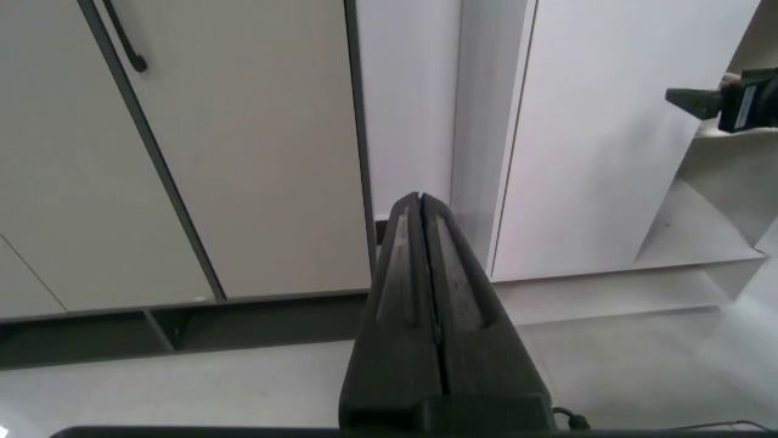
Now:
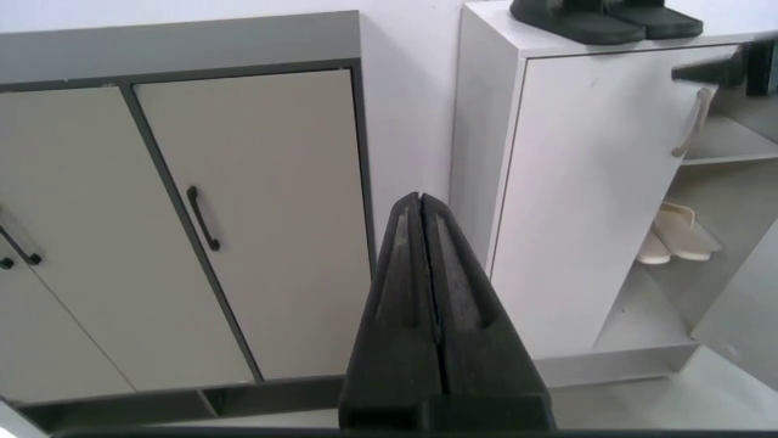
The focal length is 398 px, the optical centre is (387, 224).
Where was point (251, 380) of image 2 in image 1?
[210, 297]
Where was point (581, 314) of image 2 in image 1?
[627, 204]
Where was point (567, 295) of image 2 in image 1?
[611, 170]
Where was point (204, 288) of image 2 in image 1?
[135, 144]
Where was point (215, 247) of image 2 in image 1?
[141, 67]
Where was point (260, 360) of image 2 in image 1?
[221, 272]
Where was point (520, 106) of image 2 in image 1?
out of view
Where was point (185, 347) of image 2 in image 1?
[121, 243]
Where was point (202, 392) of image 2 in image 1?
[150, 314]
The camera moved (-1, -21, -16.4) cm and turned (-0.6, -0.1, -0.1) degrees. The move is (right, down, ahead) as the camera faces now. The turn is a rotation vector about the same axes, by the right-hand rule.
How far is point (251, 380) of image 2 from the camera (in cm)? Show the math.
Match in image 1: (210, 297)
Lens distortion: small
Corrected for the turn = (210, 297) rotated by (0.6, 0.1, 0.1) degrees = (211, 292)
Parallax in y = 292 - 380 = -88 px
Pixels from centre = 292 - 224 = 68 px
Depth = (focal length × move down - pixels from centre × move ahead) / parallax = (398 × (-21) - 68 × (-16.4)) / (-88) = (-8358 - (-1115.2)) / (-88) = -7242.8 / (-88) = 82.3 cm
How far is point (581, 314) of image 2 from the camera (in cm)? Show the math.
Match in image 1: (627, 204)
Lens distortion: small
Corrected for the turn = (627, 204) rotated by (0.6, 0.1, 0.1) degrees = (628, 200)
Parallax in y = 200 - 314 = -114 px
Pixels from centre = 200 - 224 = -24 px
Depth = (focal length × move down - pixels from centre × move ahead) / parallax = (398 × (-21) - (-24) × (-16.4)) / (-114) = (-8358 - 393.6) / (-114) = -8751.6 / (-114) = 76.8 cm
